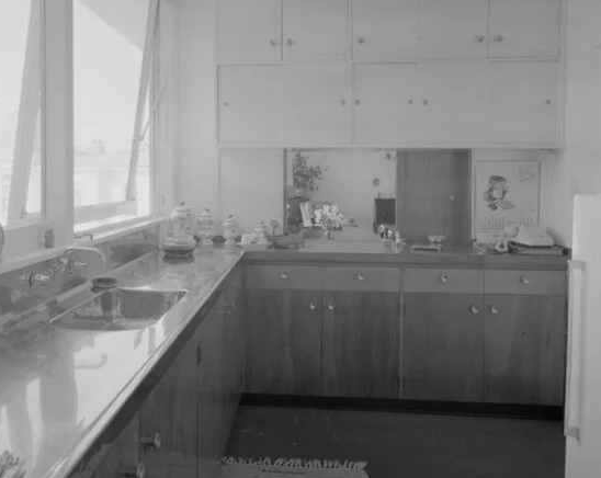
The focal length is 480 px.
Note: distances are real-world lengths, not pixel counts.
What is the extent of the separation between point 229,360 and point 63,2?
185 cm

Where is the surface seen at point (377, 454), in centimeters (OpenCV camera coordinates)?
(41, 112, 260)

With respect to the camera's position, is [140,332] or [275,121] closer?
[140,332]

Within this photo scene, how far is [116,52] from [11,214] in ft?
4.51

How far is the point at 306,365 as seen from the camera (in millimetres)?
3124

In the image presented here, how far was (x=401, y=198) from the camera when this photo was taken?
3.51 m

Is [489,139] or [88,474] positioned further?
[489,139]

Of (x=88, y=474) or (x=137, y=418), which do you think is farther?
(x=137, y=418)

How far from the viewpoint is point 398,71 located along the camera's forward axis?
316 centimetres

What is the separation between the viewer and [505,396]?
300cm

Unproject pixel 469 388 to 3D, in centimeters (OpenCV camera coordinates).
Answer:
(104, 91, 301)

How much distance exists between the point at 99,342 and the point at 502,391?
97.1 inches

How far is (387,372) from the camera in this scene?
3063 millimetres

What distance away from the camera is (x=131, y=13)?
3053 millimetres

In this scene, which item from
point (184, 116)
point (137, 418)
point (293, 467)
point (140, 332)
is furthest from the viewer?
point (184, 116)

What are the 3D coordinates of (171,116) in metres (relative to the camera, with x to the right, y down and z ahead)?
(-0.96, -0.91, 3.55)

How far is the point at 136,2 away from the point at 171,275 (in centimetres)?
192

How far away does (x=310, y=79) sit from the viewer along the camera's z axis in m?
3.22

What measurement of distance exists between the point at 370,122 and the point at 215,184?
1263mm

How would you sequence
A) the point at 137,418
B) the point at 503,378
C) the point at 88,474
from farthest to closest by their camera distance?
the point at 503,378 > the point at 137,418 > the point at 88,474

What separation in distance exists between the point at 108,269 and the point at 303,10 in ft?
6.83

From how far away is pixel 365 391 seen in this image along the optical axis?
3089 millimetres

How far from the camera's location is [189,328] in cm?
169
